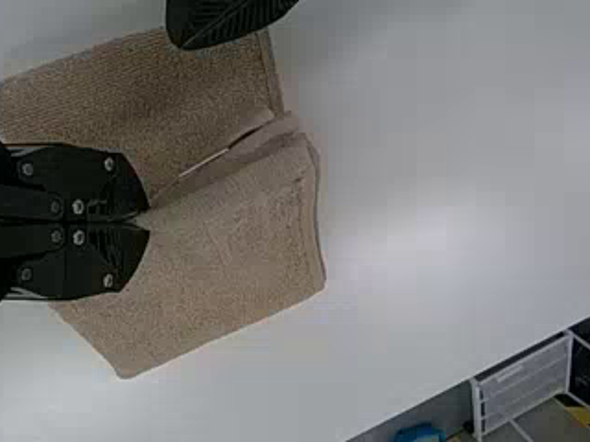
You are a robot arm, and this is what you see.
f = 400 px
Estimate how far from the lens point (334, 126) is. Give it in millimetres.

321 mm.

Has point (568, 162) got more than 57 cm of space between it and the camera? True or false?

False.

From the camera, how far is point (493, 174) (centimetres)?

39.6 cm.

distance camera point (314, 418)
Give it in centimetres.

43.5 cm.

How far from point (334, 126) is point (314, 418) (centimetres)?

31.3 cm.

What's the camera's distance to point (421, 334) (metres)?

0.444 m.

